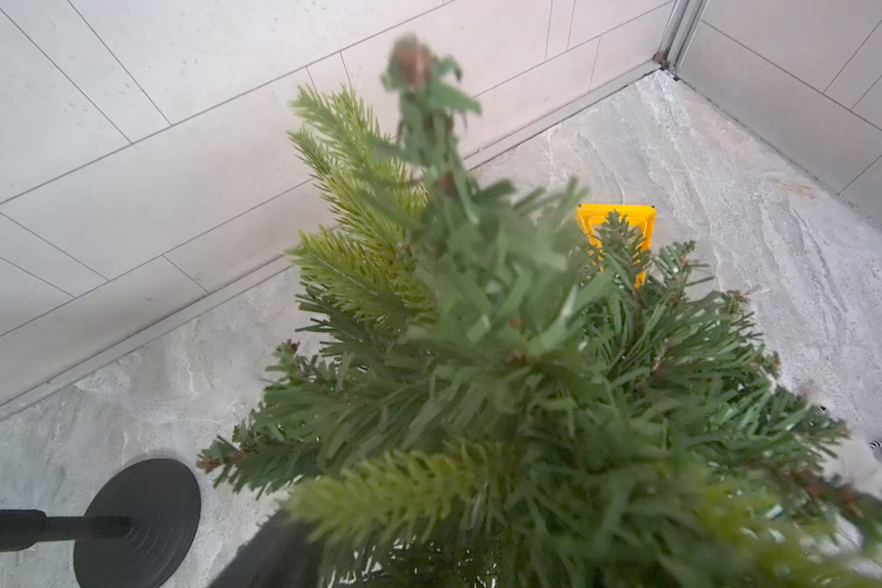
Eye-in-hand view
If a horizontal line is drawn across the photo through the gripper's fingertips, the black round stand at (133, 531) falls below it.
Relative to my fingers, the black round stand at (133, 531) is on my left.
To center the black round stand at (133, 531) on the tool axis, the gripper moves 0.30 m left and 0.28 m down.
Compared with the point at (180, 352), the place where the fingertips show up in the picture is lower.
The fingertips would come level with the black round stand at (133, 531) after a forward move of 0.16 m.
